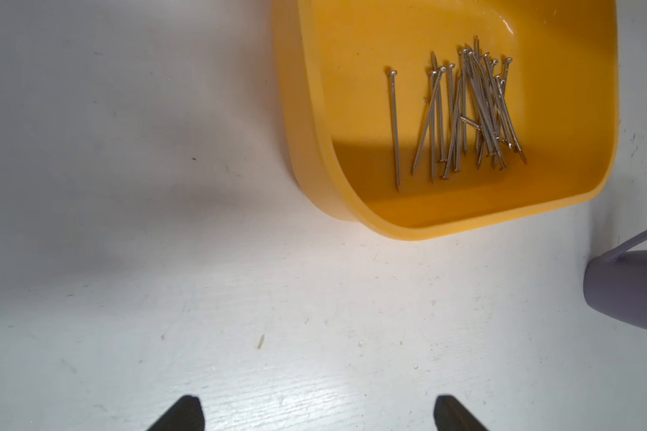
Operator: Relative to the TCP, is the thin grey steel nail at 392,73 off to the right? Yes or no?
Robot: Yes
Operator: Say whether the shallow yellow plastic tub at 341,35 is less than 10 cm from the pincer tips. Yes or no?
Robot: No
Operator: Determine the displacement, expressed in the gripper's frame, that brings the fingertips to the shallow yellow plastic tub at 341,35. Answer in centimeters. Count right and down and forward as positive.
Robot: [1.2, -11.6, 15.3]
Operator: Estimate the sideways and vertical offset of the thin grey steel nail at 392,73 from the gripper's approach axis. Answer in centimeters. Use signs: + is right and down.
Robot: [4.8, -9.7]
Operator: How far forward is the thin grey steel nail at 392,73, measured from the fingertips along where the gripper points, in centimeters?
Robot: 15.9
